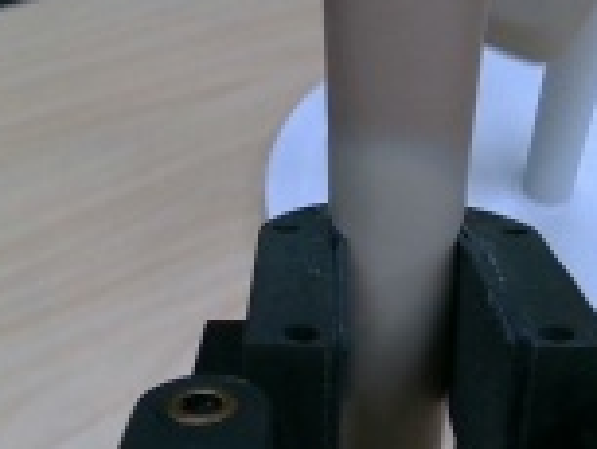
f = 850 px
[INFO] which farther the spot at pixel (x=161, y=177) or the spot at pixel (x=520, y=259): the spot at pixel (x=161, y=177)
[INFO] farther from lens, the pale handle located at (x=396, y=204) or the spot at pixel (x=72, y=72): the spot at pixel (x=72, y=72)
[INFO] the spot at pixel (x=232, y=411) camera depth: 2.9 in
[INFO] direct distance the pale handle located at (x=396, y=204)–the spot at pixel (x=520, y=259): 0.6 in
